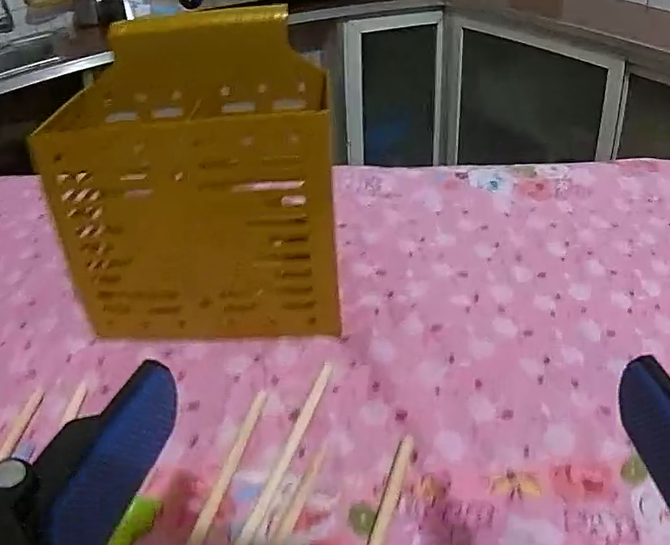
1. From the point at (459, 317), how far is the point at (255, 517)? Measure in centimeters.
16.1 centimetres
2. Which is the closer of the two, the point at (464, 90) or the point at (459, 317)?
the point at (459, 317)
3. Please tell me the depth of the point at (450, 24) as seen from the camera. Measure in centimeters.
126.1 centimetres
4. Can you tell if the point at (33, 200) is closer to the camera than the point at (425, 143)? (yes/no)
yes
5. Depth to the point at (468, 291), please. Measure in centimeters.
32.2 centimetres
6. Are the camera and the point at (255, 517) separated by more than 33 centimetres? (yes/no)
no
